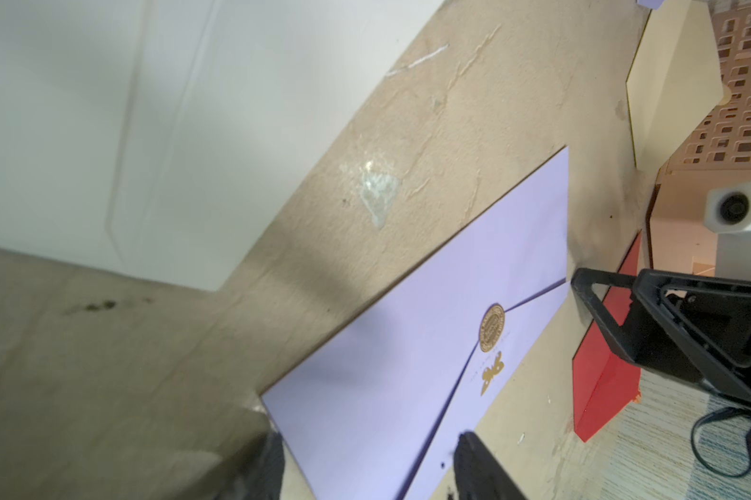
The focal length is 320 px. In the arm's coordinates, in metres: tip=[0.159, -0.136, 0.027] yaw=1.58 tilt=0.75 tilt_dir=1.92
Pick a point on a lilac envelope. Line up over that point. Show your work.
Lilac envelope: at (373, 408)
Going straight down, the gripper lands at: (334, 412)
Gap right in the picture ≈ 0.018 m
Gap up in the picture ≈ -0.007 m
Picture right, in the arm's axes = (cos(yaw), sin(yaw)) = (cos(1.58), sin(1.58)) = (-0.009, 1.000)
Picture up, in the arm's axes = (-sin(yaw), cos(yaw)) = (-1.000, -0.009)
Move = gap right × picture right + gap up × picture up = 0.018 × (-0.009, 1.000) + (-0.007) × (-1.000, -0.009) = (0.007, 0.018) m
Target = tip + move = (0.159, -0.136) + (0.007, 0.018) = (0.166, -0.118) m
Distance to move = √(0.007² + 0.018²) = 0.019 m
Already lined up (within 0.02 m)? 0.019 < 0.02, so yes
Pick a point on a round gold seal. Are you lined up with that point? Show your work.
Round gold seal: at (493, 319)
Going straight down, the gripper lands at: (334, 412)
Gap right in the picture ≈ 0.103 m
Gap up in the picture ≈ 0.005 m
Picture right, in the arm's axes = (cos(yaw), sin(yaw)) = (cos(1.58), sin(1.58)) = (-0.009, 1.000)
Picture up, in the arm's axes = (-sin(yaw), cos(yaw)) = (-1.000, -0.009)
Move = gap right × picture right + gap up × picture up = 0.103 × (-0.009, 1.000) + 0.005 × (-1.000, -0.009) = (-0.006, 0.103) m
Target = tip + move = (0.159, -0.136) + (-0.006, 0.103) = (0.153, -0.033) m
Distance to move = √((-0.006)² + 0.103²) = 0.103 m
Lined up (within 0.02 m)? 0.103 ≥ 0.02, so no
